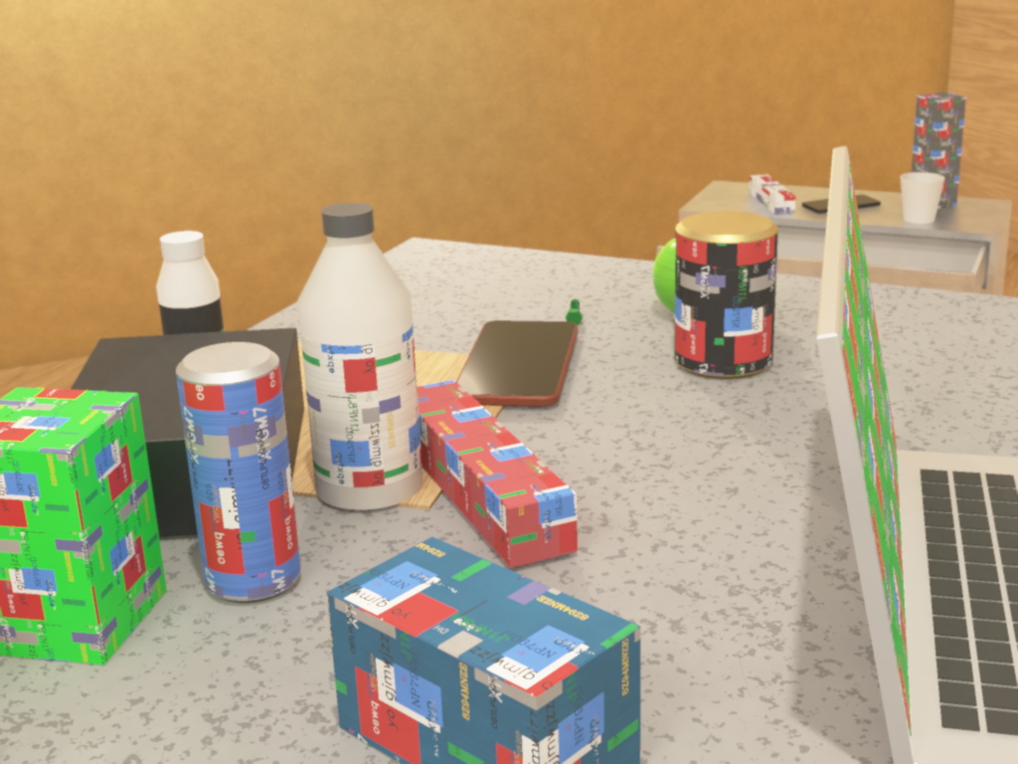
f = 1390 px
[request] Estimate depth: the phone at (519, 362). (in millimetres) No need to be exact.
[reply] 1039 mm.
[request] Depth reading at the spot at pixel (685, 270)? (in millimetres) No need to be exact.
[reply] 1006 mm.
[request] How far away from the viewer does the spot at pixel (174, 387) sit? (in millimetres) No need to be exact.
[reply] 870 mm.
